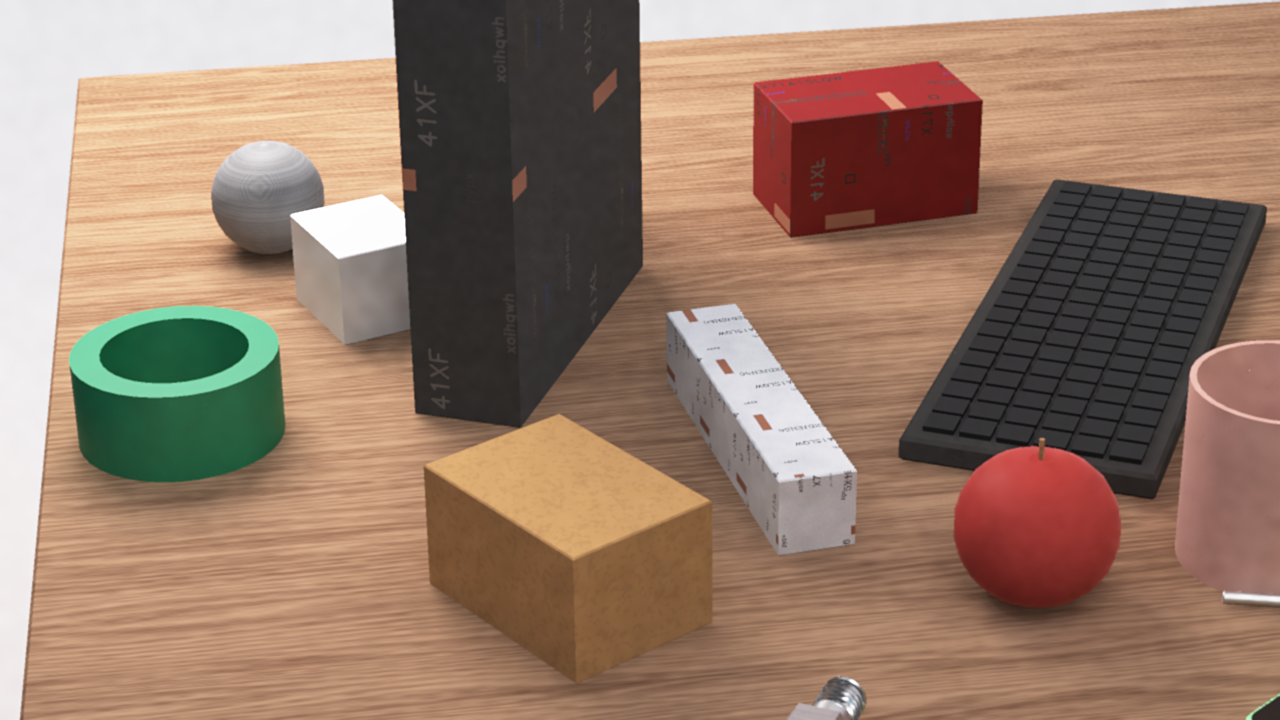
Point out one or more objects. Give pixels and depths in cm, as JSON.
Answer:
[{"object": "box", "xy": [569, 546], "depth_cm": 116.9}, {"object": "keyboard", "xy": [1091, 333], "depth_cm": 145.9}]

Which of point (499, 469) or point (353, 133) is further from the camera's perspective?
point (353, 133)

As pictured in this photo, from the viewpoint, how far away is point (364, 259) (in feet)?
4.854

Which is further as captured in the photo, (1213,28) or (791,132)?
(1213,28)

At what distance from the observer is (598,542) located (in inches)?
46.14

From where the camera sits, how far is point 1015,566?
47.50 inches

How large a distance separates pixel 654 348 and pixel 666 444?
4.41 inches

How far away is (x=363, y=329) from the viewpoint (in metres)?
1.497

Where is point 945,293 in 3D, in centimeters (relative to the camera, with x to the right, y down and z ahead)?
(17.5, -3.8, 154.7)

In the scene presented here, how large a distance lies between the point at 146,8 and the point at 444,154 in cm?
278.4

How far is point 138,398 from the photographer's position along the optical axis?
1338 mm

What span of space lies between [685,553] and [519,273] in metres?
0.227

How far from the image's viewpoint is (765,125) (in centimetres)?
163.5

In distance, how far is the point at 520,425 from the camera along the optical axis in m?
1.404

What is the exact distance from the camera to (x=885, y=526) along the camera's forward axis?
1.310 metres

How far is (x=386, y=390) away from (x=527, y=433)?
0.202m

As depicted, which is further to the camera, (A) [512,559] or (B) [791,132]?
(B) [791,132]

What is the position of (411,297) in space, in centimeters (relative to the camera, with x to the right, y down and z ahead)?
(-11.7, -3.2, 139.0)
